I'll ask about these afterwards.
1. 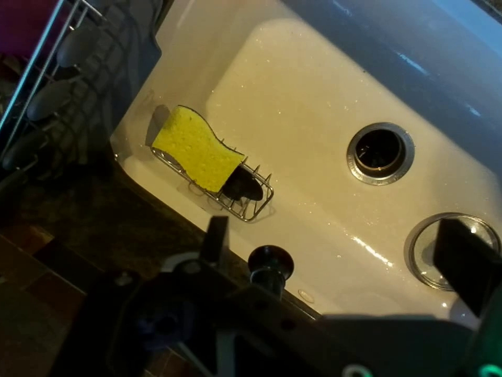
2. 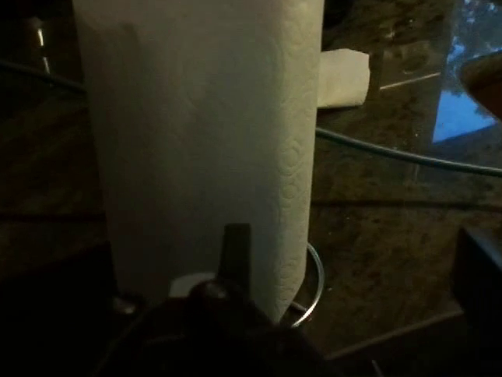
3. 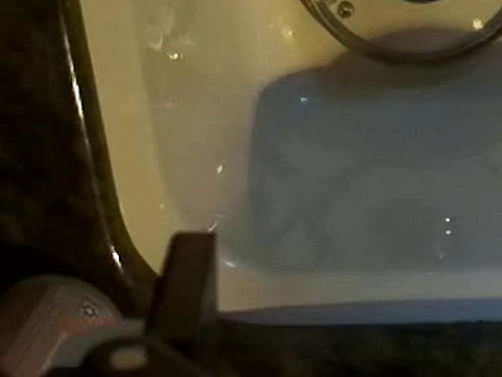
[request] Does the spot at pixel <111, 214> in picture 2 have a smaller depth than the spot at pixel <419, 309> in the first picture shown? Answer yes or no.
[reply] Yes
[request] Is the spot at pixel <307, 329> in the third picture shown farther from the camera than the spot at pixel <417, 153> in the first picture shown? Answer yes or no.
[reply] No
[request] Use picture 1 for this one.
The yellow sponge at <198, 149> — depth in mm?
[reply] Approximately 536 mm
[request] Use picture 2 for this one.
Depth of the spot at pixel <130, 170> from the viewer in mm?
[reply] Approximately 333 mm
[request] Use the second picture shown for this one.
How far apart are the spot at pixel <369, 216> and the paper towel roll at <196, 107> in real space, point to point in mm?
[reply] Approximately 272 mm
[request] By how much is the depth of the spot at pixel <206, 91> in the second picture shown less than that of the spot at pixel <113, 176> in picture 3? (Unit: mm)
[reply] 164 mm
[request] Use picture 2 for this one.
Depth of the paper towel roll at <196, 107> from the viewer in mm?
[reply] Approximately 290 mm
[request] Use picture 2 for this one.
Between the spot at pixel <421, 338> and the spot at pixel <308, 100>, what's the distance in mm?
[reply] Approximately 146 mm
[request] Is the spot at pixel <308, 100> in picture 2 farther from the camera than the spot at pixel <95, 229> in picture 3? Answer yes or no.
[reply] No
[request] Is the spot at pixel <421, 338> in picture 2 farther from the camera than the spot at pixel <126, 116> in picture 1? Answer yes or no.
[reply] No
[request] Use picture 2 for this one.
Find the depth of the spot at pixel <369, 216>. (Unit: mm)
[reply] Approximately 517 mm
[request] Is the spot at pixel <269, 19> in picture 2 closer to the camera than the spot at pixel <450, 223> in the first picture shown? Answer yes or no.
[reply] No
